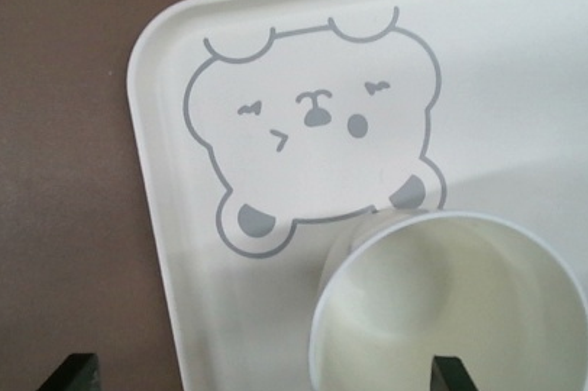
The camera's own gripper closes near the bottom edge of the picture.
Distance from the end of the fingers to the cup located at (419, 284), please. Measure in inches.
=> Approx. 4 in.
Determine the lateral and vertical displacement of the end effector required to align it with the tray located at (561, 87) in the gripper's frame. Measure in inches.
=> Right: 5 in, then up: 4 in.
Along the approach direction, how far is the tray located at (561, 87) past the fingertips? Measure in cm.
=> Approx. 7 cm.
